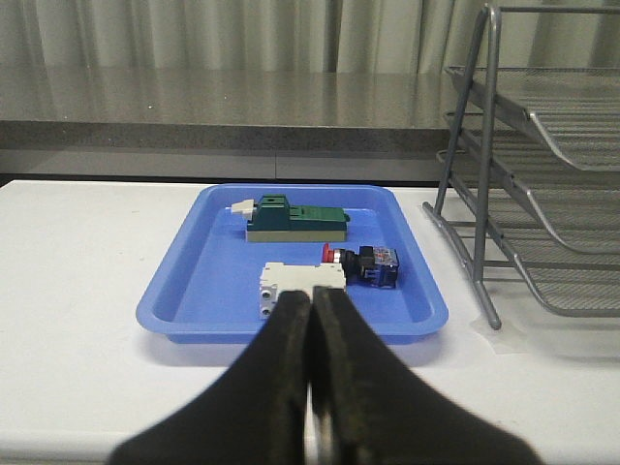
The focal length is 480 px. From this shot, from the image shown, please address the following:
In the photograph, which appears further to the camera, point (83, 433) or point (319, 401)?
point (83, 433)

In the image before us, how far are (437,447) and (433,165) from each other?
0.699 meters

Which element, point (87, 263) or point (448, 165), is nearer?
point (87, 263)

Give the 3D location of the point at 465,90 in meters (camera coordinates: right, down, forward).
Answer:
(0.163, -0.129, 0.508)

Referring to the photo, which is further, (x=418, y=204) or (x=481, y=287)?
(x=418, y=204)

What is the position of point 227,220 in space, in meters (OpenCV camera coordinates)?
(-0.107, 0.009, 0.610)

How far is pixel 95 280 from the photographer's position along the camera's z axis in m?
0.482

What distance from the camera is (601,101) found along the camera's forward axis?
0.596 metres

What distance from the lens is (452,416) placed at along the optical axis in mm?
61

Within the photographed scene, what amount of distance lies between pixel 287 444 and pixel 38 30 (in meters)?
1.342

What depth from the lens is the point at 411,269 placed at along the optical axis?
464 mm

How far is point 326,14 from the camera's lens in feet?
3.727

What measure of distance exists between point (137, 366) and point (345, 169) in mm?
442

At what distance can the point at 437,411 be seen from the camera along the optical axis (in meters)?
0.063

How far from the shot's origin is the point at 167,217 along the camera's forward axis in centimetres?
61.9

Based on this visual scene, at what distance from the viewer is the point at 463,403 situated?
34.7cm

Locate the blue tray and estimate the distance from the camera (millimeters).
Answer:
(183, 291), 457 millimeters

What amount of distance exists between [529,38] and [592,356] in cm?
96.7

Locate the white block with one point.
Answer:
[300,283]
